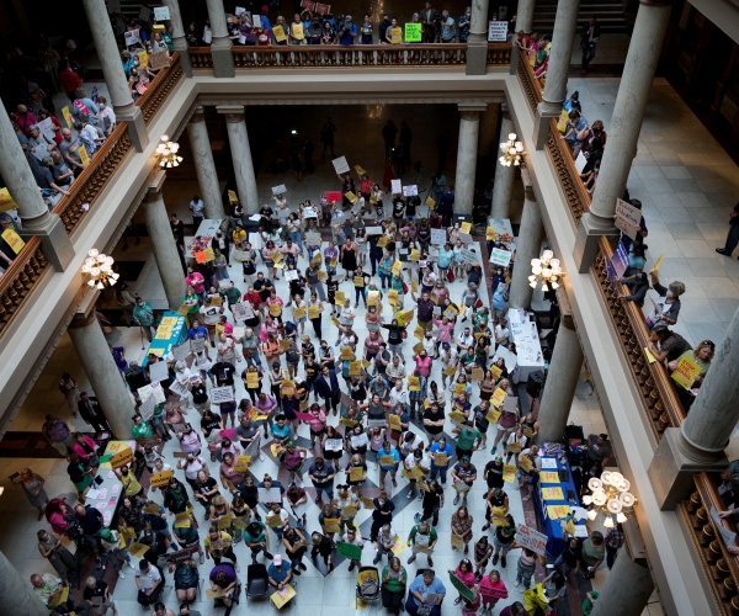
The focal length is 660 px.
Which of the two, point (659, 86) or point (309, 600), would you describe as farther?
point (659, 86)

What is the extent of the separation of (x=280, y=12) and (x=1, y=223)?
15.2m

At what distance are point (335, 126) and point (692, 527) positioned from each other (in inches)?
793

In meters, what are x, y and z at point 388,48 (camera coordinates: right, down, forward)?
(0.49, -6.66, 17.05)

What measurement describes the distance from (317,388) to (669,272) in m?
7.02

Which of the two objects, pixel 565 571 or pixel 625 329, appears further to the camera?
pixel 565 571

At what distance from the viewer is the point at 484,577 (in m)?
10.2

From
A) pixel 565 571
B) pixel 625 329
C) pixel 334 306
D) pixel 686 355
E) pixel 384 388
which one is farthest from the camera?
pixel 334 306

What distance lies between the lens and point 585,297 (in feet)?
34.1

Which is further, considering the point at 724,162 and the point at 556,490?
the point at 724,162

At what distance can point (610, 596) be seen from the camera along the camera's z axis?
8703 mm

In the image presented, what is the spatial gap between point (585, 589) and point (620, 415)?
407 cm

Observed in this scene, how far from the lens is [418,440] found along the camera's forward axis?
44.4 ft

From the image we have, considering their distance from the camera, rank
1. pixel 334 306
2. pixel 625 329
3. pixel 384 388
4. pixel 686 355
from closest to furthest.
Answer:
pixel 686 355 < pixel 625 329 < pixel 384 388 < pixel 334 306

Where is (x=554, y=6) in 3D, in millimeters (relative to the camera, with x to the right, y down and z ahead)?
(5858, -9517, 20969)

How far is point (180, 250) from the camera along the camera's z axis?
17.8 metres

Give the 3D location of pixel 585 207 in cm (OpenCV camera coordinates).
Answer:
(351, -163, 1078)

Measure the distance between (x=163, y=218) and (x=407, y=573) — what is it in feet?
31.9

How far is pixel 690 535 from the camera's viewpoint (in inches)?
272

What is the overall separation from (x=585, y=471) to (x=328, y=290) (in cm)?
717

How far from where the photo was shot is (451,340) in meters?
15.0

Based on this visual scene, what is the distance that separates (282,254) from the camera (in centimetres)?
1728

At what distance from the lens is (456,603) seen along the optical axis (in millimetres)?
10898
